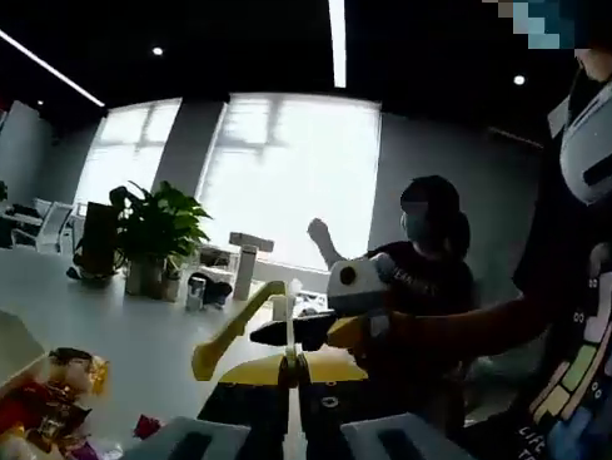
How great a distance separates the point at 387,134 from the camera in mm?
2285

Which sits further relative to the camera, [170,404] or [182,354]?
[182,354]

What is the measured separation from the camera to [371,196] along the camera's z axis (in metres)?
2.306

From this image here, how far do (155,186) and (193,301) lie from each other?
2389mm

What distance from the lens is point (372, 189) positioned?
231.3cm

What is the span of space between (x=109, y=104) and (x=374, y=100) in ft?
12.293

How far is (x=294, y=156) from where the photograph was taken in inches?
95.71

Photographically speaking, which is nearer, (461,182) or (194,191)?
(461,182)

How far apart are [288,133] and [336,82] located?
700mm

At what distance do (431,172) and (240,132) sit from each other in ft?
6.259

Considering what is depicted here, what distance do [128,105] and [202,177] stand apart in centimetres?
195.5

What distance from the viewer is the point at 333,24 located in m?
1.372

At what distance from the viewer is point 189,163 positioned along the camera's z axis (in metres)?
2.513

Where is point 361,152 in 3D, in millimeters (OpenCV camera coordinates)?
(521, -731, 2371)

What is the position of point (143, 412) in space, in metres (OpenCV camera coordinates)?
(-0.164, 0.186, 0.180)

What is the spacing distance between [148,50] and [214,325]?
10.011ft

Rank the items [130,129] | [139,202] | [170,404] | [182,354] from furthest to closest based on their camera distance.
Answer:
[130,129] > [139,202] > [182,354] > [170,404]

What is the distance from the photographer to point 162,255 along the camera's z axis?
69.9 centimetres

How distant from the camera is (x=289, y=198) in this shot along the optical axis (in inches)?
93.69

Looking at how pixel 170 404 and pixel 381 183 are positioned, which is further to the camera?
pixel 381 183

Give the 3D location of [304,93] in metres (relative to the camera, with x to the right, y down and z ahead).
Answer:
(-0.003, -1.426, 2.493)

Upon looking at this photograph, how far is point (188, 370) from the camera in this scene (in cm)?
31.6

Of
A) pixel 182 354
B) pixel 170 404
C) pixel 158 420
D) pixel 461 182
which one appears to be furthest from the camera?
pixel 461 182
